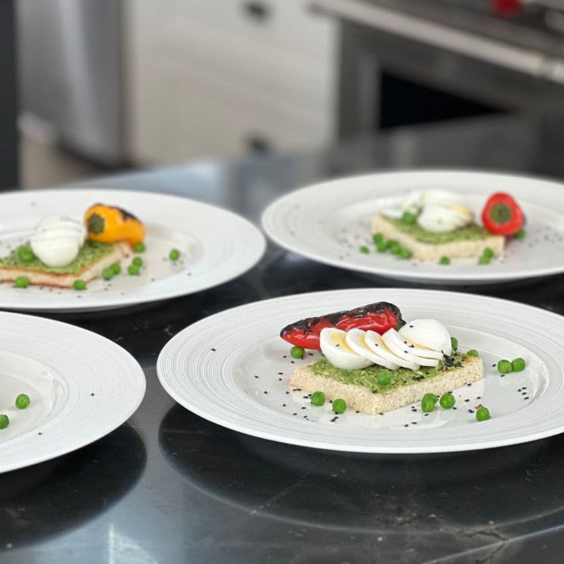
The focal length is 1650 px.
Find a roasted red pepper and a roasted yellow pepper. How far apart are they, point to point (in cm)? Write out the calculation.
Roasted red pepper: at (345, 323), depth ≈ 105.1 cm
Roasted yellow pepper: at (113, 225), depth ≈ 122.4 cm
Offset in the image plane ≈ 17.9 cm
Depth offset = 122.4 - 105.1 = 17.3 cm
Straight-line distance = sqrt(offset in the image plane^2 + depth offset^2) = sqrt(17.9^2 + 17.3^2) = 24.9 cm
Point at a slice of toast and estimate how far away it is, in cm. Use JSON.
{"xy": [388, 397], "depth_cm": 100.2}
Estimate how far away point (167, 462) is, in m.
0.972
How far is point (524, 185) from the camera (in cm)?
141.7
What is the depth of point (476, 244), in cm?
127.2
